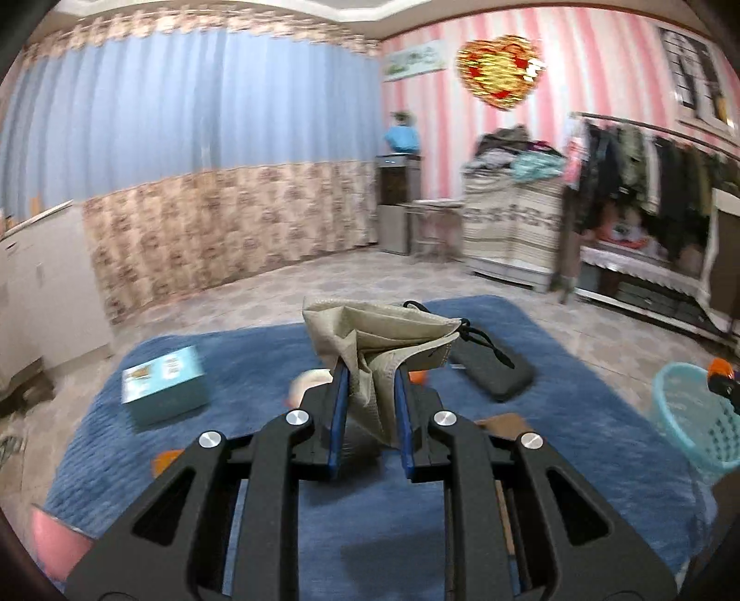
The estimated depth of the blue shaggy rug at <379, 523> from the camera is 17 centimetres.
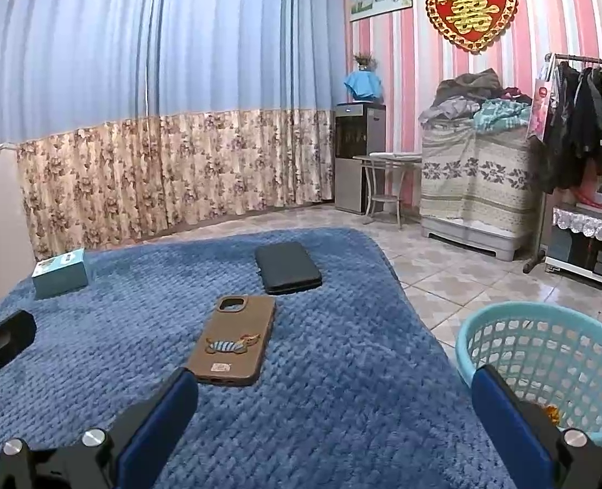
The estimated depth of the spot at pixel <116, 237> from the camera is 234 centimetres.
